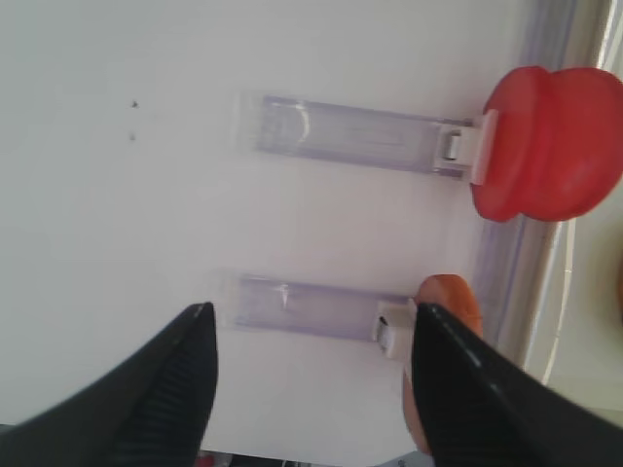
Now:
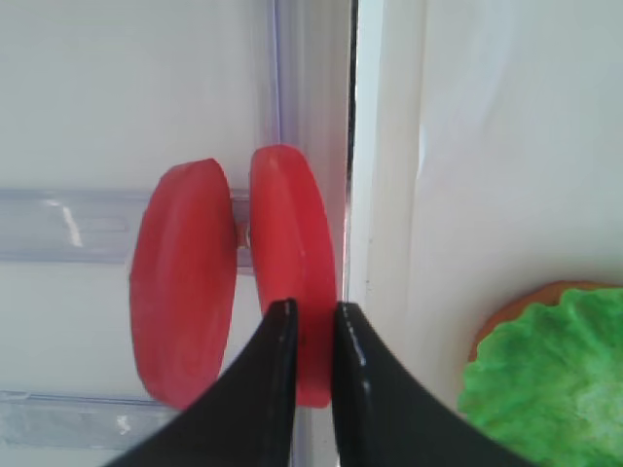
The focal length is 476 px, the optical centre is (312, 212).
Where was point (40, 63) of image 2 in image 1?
[381, 23]
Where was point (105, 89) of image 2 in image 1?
[417, 44]
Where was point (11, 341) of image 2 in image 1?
[276, 230]
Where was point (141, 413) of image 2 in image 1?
[361, 302]
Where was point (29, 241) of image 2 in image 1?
[324, 146]
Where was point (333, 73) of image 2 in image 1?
[563, 50]
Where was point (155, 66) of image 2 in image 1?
[454, 33]
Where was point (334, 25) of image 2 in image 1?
[569, 23]
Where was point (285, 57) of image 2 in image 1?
[536, 37]
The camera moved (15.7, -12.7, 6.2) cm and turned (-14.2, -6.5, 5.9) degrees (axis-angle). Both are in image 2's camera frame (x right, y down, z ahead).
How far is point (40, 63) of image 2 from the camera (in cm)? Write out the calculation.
Match in image 1: (381, 23)
Lens distortion: small
With the camera's turn undone = (381, 23) rotated by (14.2, 6.5, -5.9) degrees = (422, -149)
Disparity in x = 422 - 40 = 382 px
Pixels from centre = 422 - 312 = 110 px
Depth = (focal length × move right - pixels from centre × move ahead) / disparity = (476 × 15.7 - 110 × 6.2) / 382 = (7473.2 - 682) / 382 = 6791.2 / 382 = 17.8 cm
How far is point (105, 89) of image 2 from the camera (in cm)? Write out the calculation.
Match in image 1: (417, 44)
Lens distortion: small
With the camera's turn undone = (417, 44) rotated by (14.2, 6.5, -5.9) degrees = (467, -129)
Disparity in x = 467 - 105 = 362 px
Pixels from centre = 467 - 312 = 155 px
Depth = (focal length × move right - pixels from centre × move ahead) / disparity = (476 × 15.7 - 155 × 6.2) / 362 = (7473.2 - 961) / 362 = 6512.2 / 362 = 18.0 cm
